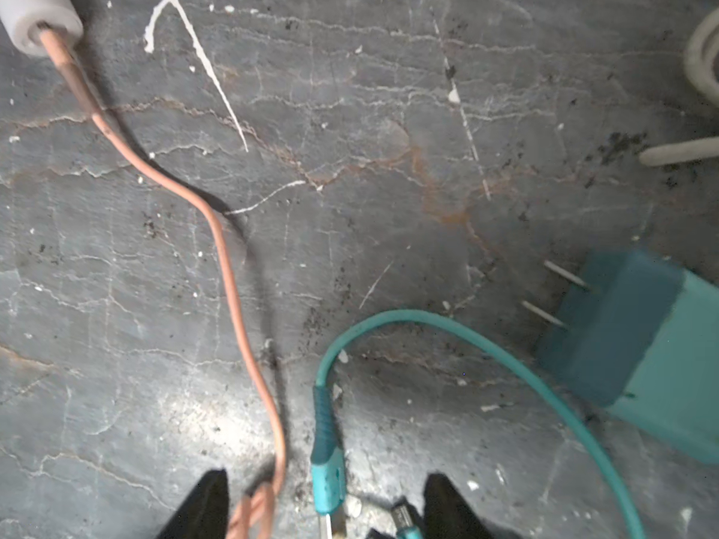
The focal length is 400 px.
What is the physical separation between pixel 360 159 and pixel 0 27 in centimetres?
15.9

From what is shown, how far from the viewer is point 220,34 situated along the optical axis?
0.482 ft

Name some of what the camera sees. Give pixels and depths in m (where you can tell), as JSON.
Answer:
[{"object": "teal USB plug", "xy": [328, 487], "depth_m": 0.140}, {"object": "teal wall adapter", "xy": [666, 350], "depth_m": 0.113}, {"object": "pink cable", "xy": [225, 250]}]

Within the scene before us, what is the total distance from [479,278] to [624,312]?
0.137 ft

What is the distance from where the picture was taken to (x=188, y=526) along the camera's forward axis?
2.65 inches

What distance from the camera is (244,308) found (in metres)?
0.149

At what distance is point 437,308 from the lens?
14.3cm

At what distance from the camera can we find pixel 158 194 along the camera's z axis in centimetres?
15.0

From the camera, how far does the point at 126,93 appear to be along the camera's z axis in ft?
0.493

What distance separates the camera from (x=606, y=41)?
137 mm

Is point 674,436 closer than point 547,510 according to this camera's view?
Yes

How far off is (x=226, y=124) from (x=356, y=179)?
0.175 ft

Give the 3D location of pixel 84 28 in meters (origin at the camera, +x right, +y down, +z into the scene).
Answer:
(-0.110, -0.090, 0.151)

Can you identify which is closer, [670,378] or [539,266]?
[670,378]

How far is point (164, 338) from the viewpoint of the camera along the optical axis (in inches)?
5.96

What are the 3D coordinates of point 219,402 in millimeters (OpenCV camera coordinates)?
(-54, 47, 150)

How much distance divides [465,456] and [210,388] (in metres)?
0.095
